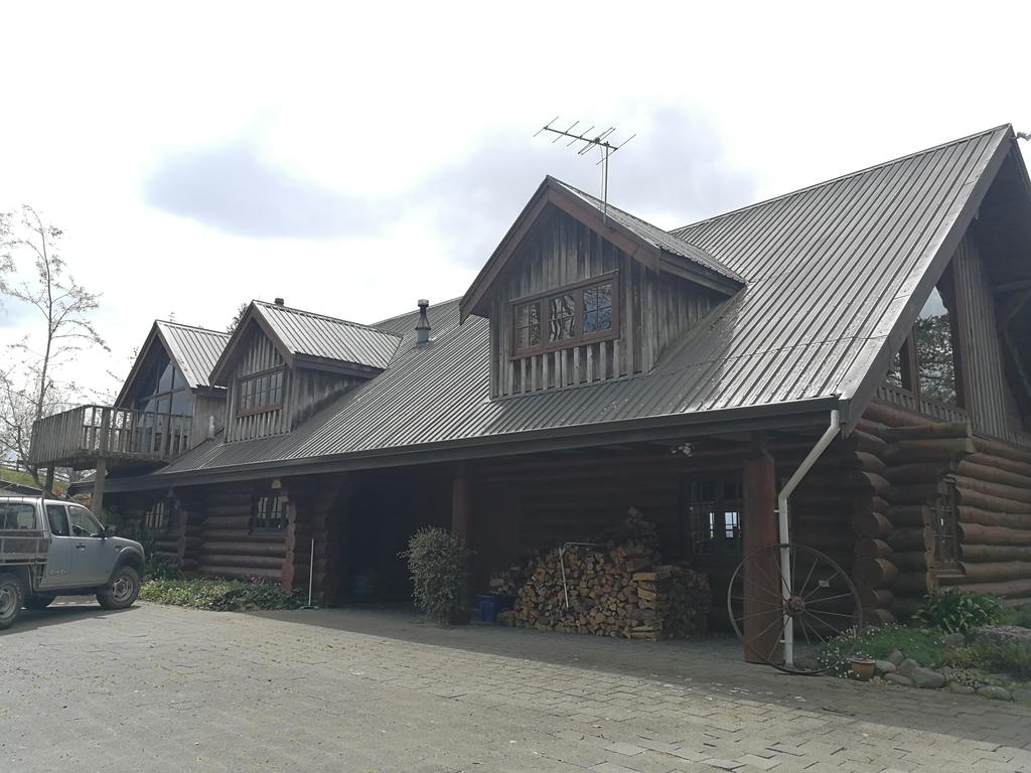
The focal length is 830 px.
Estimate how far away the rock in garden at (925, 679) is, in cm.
836.7
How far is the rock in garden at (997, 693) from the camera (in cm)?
794.1
